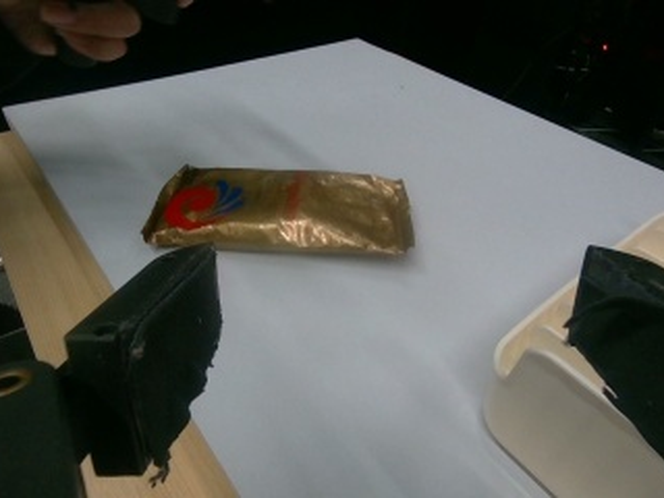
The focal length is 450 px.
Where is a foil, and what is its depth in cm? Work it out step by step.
Location: (245, 210)
Edges: (155, 206), (410, 214)
Apparent size = √((410 - 155)² + (214 - 206)²) = 255 px
True size ≈ 19.7 cm
Distance = focal length × true size / apparent size = 450 × 19.7 / 255 = 34.8 cm
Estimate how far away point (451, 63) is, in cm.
146.3
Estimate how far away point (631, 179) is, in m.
0.45
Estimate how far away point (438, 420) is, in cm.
24.5
